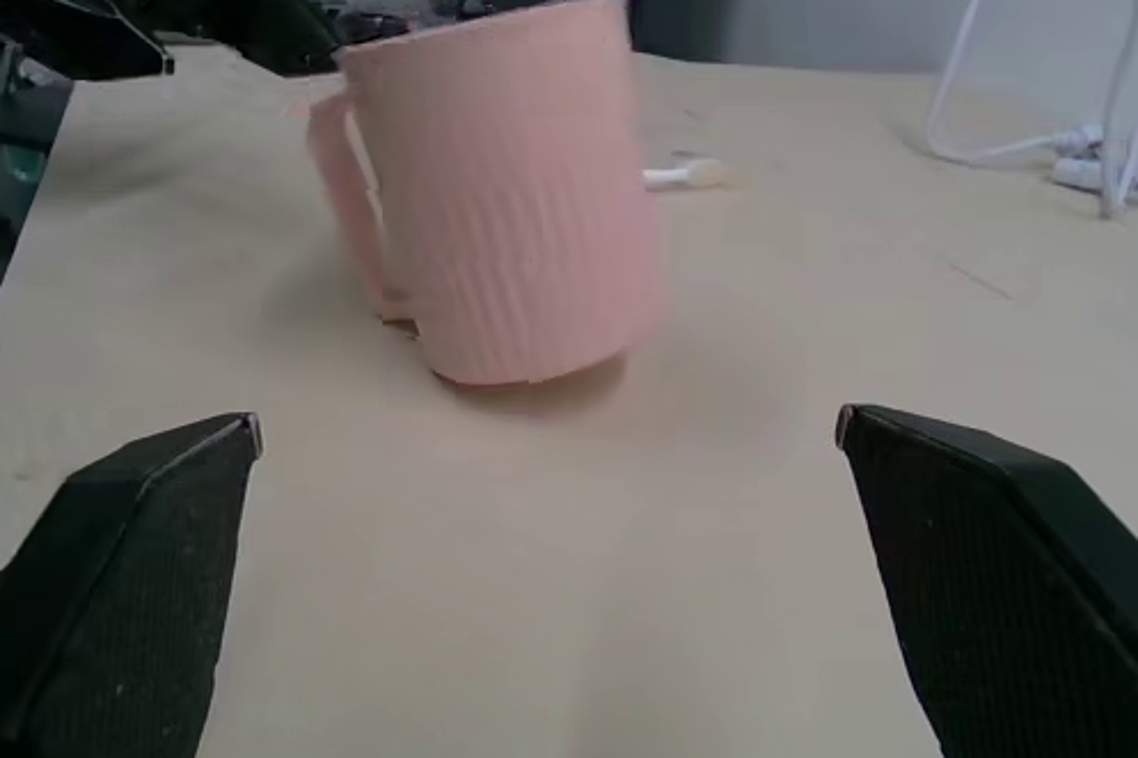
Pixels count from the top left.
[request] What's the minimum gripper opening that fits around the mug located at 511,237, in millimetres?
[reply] 91 mm.
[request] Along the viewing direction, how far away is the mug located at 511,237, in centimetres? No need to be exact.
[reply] 24 cm.
